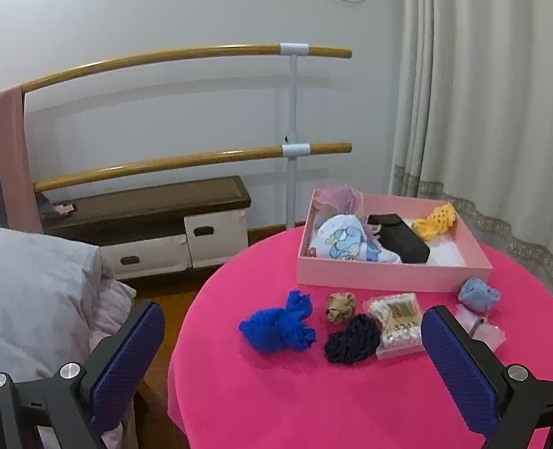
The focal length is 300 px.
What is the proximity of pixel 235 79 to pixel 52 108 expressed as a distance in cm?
101.2

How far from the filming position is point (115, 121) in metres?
1.399

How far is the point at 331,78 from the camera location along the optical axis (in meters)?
1.601

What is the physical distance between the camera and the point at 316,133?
176.0 cm

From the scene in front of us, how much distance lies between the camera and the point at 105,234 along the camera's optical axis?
1396 millimetres

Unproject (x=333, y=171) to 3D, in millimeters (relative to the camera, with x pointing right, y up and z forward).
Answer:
(364, 336, 1939)

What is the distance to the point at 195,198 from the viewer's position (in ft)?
4.871

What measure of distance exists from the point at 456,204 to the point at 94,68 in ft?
6.037

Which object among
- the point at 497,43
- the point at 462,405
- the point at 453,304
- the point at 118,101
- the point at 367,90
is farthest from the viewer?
the point at 367,90

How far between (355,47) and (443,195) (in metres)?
0.965

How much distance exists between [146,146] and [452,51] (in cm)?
167.4

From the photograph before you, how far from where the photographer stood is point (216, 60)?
1.385m

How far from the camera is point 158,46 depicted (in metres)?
1.259

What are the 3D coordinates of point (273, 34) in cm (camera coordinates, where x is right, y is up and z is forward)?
(-2.8, 97.0, 138.2)

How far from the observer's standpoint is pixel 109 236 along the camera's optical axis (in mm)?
1410

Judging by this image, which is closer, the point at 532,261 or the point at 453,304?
the point at 453,304

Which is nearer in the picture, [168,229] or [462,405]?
[462,405]

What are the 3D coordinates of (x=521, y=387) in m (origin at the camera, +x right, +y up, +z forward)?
(0.063, -0.044, 0.054)

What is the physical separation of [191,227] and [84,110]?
853mm

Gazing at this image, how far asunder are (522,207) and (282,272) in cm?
111.9

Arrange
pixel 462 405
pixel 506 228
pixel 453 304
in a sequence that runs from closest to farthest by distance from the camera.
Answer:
pixel 462 405 → pixel 453 304 → pixel 506 228

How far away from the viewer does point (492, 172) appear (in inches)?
43.73

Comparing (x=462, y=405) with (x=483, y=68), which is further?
(x=483, y=68)
